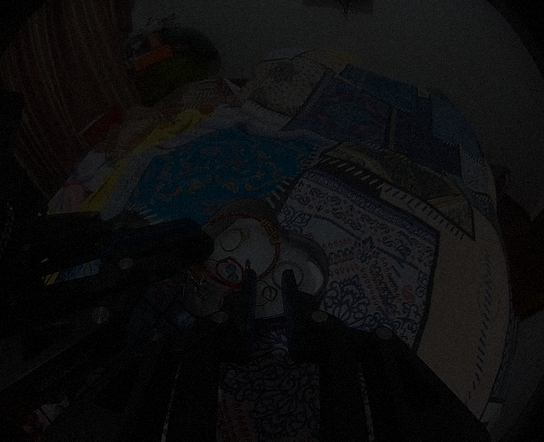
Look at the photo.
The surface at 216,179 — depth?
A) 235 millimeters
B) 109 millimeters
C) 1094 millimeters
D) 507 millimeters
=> A) 235 millimeters
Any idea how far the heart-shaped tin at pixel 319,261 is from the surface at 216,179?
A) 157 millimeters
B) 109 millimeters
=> A) 157 millimeters
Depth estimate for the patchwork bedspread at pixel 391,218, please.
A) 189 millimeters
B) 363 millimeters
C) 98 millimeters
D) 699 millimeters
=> A) 189 millimeters
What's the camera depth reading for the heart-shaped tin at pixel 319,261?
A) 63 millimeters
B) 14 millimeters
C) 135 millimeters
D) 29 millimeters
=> C) 135 millimeters
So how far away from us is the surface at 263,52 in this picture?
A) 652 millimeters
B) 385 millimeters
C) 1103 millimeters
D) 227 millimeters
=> C) 1103 millimeters
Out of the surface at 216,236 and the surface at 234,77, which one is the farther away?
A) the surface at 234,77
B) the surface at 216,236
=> A) the surface at 234,77
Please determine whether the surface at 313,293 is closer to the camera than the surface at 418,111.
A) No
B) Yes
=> B) Yes
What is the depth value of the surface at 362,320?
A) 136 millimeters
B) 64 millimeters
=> A) 136 millimeters
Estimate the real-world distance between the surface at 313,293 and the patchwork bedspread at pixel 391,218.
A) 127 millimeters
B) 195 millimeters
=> A) 127 millimeters
